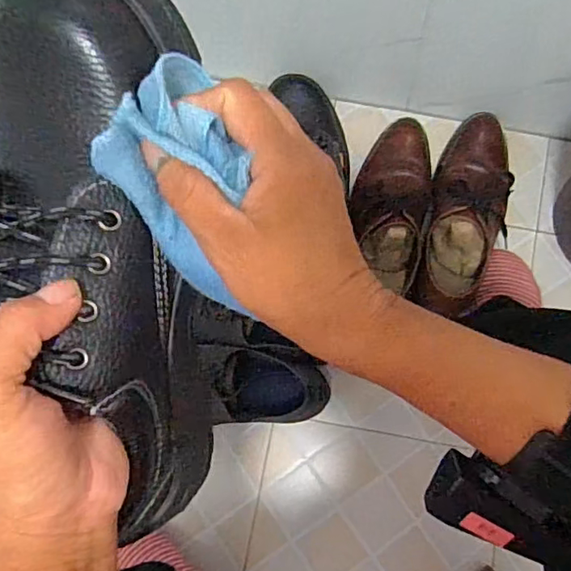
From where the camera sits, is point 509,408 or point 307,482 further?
point 307,482

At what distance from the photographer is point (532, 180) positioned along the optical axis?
0.795 meters

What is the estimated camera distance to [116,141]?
0.787 feet

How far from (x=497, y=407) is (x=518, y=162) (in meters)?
0.682

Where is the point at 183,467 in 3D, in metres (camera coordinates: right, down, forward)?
(-0.058, 0.106, 0.330)

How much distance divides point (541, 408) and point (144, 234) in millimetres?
187

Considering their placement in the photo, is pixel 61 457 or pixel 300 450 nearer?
pixel 61 457

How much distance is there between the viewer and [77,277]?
24.6cm

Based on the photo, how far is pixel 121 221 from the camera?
25.4 cm

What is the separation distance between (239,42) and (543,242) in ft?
1.685

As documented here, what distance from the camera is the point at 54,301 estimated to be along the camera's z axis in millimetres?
231

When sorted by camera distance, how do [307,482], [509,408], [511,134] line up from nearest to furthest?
[509,408] < [307,482] < [511,134]

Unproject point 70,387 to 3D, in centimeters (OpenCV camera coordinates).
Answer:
(-8.9, 4.3, 24.5)

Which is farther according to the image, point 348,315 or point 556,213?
point 556,213

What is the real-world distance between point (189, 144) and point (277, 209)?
0.046m

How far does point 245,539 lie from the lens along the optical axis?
733mm

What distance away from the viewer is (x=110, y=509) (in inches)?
9.64

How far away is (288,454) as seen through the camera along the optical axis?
2.439 ft

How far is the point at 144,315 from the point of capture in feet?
0.885

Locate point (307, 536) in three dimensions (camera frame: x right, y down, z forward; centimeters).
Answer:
(3.0, 32.9, 72.3)

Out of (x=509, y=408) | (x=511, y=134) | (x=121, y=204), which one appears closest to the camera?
(x=509, y=408)

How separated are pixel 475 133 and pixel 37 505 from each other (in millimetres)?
722

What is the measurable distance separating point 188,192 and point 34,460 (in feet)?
0.387
